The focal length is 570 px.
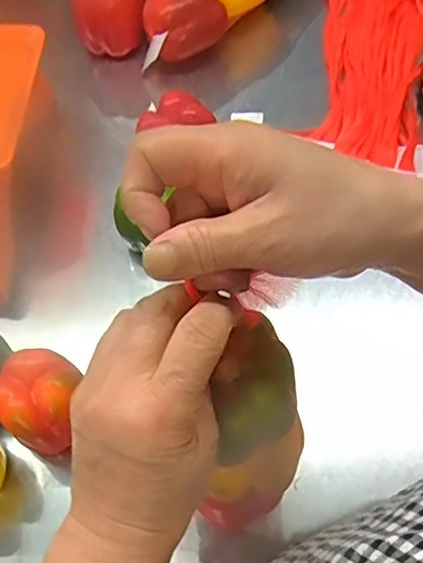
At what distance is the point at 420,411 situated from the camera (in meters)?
0.521

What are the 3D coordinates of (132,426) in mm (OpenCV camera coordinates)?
(-33, 60, 229)

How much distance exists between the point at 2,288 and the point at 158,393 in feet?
1.379

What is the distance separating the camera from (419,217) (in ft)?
0.815

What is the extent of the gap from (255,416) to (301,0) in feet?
2.517

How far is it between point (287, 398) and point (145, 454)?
107mm

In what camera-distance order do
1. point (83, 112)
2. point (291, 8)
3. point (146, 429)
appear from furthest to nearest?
point (291, 8) > point (83, 112) > point (146, 429)

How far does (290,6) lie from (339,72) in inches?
7.26

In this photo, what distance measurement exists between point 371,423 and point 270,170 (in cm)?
36.3

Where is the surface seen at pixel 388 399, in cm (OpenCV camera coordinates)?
(16.8, 11.2, 53.0)

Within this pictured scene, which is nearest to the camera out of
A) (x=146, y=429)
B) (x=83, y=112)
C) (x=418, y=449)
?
(x=146, y=429)

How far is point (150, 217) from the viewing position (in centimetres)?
24.7

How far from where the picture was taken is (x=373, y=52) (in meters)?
0.768

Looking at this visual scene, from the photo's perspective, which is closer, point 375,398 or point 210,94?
point 375,398

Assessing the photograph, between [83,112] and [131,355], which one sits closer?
[131,355]

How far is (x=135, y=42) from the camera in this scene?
78.9 cm

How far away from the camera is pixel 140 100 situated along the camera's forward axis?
2.526ft

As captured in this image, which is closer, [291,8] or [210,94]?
[210,94]

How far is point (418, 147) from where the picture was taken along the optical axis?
2.293 ft

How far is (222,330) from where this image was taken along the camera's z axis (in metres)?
0.242

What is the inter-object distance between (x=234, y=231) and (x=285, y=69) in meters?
0.638

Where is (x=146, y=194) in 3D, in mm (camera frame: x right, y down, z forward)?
(-27, -36, 247)

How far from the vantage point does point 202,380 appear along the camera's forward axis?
233 mm
